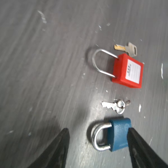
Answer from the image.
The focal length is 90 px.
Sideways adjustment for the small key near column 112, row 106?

Right 2.4 centimeters.

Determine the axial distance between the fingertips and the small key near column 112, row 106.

Roughly 4.8 centimeters.

